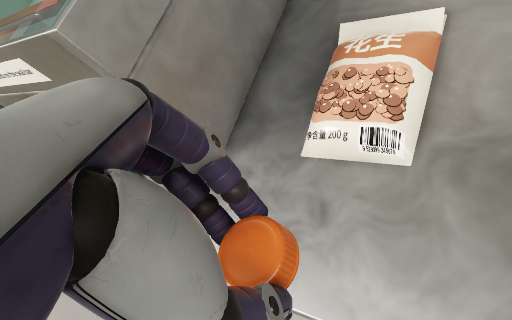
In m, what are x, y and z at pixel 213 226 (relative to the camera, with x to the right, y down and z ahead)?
(-0.022, 0.035, 0.193)

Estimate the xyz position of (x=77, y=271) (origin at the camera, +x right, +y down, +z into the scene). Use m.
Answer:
(-0.037, 0.023, 0.076)

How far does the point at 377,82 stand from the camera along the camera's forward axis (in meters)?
0.337

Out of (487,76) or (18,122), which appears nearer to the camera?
(18,122)

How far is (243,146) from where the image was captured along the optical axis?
43.5cm

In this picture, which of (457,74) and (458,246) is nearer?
(458,246)

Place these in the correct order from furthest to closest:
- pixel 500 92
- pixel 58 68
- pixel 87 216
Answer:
1. pixel 58 68
2. pixel 500 92
3. pixel 87 216

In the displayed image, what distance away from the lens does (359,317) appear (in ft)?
0.917

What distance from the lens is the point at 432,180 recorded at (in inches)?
11.76

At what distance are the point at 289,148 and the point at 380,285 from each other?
0.168 metres

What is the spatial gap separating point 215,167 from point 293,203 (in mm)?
197

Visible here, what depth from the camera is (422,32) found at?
1.162ft

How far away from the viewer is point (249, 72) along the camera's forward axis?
18.47 inches

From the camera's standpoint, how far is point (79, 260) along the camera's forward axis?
0.075 meters

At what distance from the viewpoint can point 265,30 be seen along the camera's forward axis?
0.487m

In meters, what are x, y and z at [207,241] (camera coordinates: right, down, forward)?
(-0.013, 0.021, 0.097)

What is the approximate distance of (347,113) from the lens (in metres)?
0.340

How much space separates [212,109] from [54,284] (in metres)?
0.369

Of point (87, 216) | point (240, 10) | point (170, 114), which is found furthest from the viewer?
point (240, 10)

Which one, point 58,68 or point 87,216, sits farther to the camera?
point 58,68

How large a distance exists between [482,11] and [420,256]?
24.2 cm

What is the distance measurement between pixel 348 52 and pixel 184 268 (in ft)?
1.100
